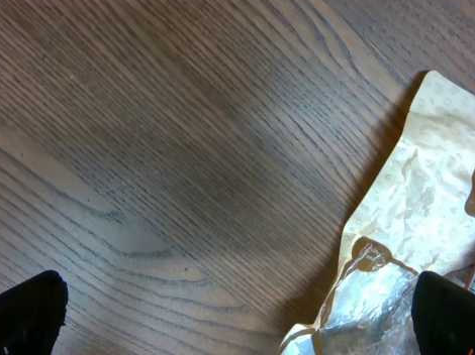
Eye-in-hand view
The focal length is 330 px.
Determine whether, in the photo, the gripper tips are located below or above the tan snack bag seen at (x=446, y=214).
below
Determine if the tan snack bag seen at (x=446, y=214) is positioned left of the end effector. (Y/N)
N
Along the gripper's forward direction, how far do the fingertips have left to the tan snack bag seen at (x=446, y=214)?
7.6 cm
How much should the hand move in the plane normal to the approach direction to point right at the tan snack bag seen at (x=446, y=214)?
right: 11.4 cm, down: 2.3 cm
